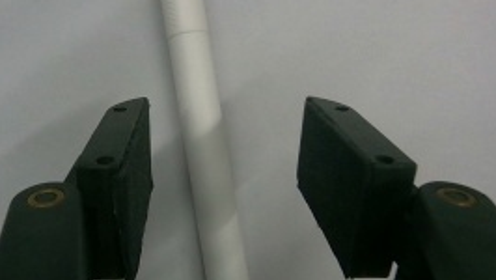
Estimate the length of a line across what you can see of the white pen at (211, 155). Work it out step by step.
Physical size ≈ 1.3 cm
Edges: (186, 160), (229, 153)
Size in pixels = sqrt((229 - 186)^2 + (160 - 153)^2) = 44 px
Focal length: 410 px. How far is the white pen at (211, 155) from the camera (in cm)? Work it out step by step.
Depth = focal length * physical size / size in pixels = 410 * 1.3 / 44 = 12.1 cm
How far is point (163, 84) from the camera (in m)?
0.129
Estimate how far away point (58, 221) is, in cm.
6.7
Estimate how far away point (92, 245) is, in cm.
7.6
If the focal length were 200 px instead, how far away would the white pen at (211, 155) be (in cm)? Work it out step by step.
Depth = focal length * physical size / size in pixels = 200 * 1.3 / 44 = 5.9 cm
